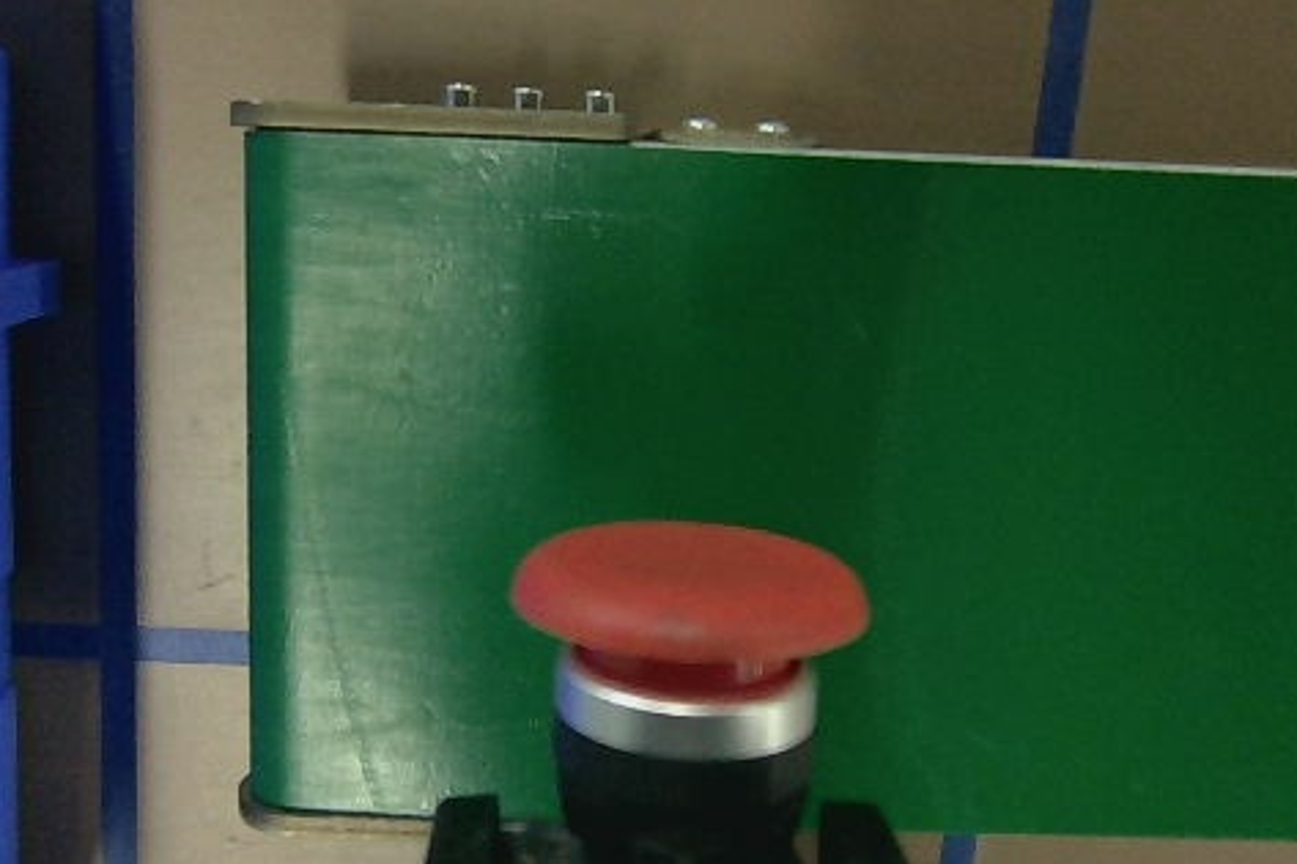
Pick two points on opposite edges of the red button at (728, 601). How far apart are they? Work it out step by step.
Actual size ≈ 4.0 cm
Endpoints: (519, 566), (867, 625)
Size in pixels = √((867 − 519)² + (625 − 566)²) = 353 px
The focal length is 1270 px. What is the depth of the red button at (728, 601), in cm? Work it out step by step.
Distance = focal length × actual size / size in pixels = 1270 × 4.0 / 353 = 14.4 cm
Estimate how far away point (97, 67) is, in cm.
32.1
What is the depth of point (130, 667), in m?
0.355
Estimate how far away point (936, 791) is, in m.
0.288
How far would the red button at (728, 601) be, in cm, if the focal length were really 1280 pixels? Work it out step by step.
Distance = focal length × actual size / size in pixels = 1280 × 4.0 / 353 = 14.5 cm
